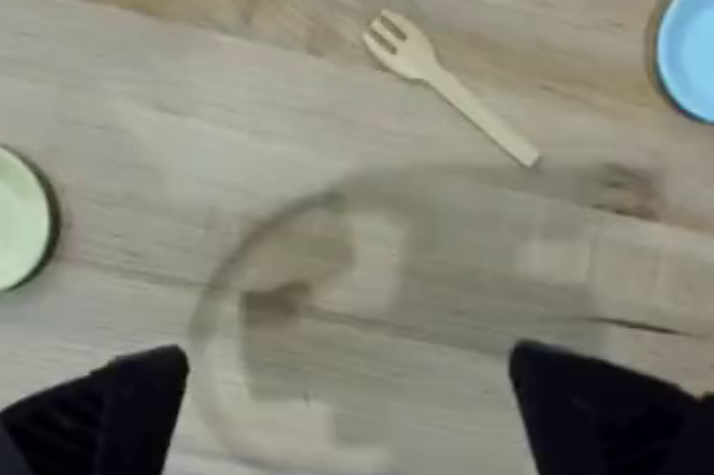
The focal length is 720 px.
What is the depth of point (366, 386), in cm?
40.1
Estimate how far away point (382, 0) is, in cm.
37.6
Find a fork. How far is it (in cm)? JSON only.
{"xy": [398, 43], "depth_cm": 37.4}
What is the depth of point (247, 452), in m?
0.402
